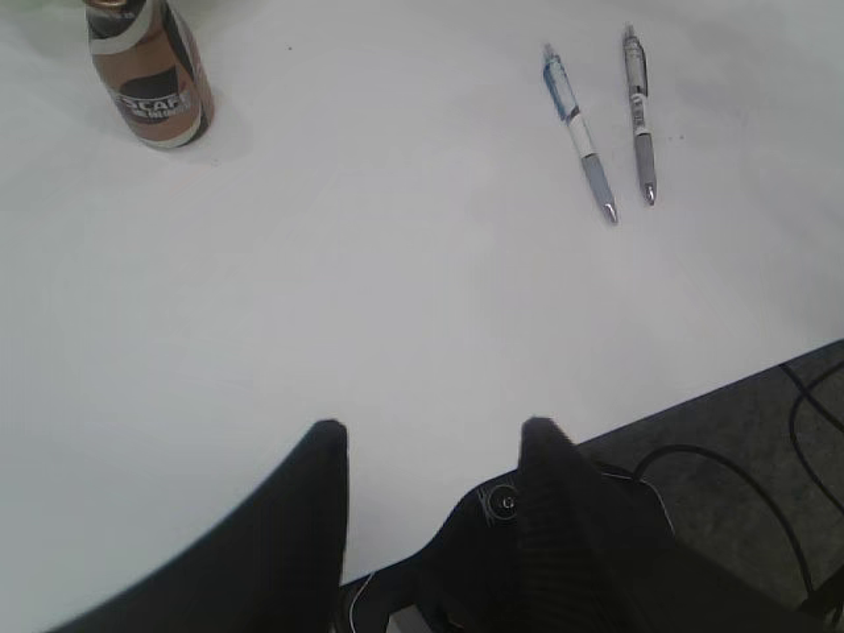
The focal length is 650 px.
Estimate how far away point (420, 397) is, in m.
0.419
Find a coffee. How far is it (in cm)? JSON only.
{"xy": [149, 78], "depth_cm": 35.6}
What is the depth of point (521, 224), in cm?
46.0
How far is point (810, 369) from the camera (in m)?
1.385
